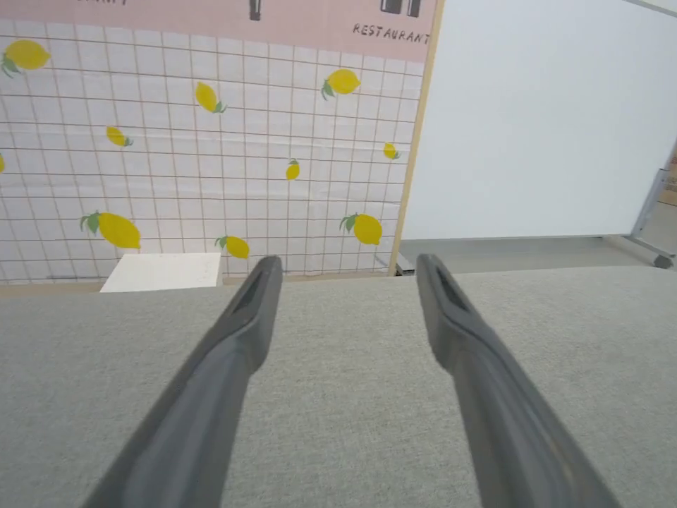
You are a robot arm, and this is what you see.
Relative to the camera, the surface at (502,192) is deeper than the surface at (257,41) by 500 mm.
Given the surface at (249,59) and the surface at (245,189), the farther one from the lens is the surface at (245,189).
In the real scene, the surface at (249,59) and the surface at (502,192) are separated by 899 mm, point to point.
For the surface at (581,192) versus the surface at (423,386), the deeper object is the surface at (581,192).
